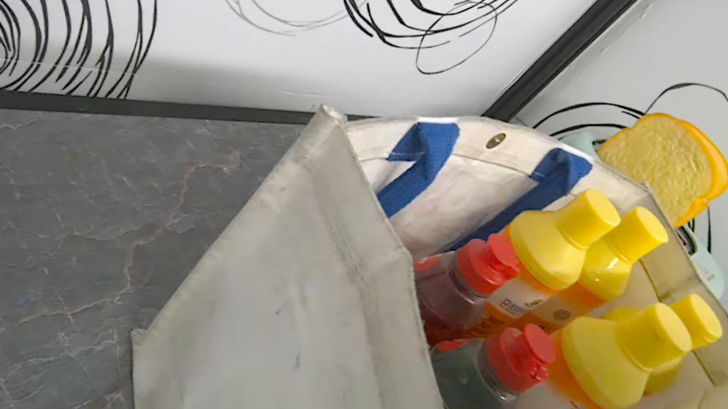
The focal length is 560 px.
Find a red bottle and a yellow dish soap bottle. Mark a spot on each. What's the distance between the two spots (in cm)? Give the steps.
Red bottle: at (455, 280), depth ~ 33.9 cm
Yellow dish soap bottle: at (611, 352), depth ~ 31.9 cm
Difference across the image ~ 9.1 cm
Depth difference = 33.9 - 31.9 = 2.0 cm
Distance = sqrt(difference across the image**2 + depth difference**2) = sqrt(9.1**2 + 2.0**2) = 9.3 cm
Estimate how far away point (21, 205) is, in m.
0.412
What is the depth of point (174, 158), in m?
0.518
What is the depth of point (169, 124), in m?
0.540
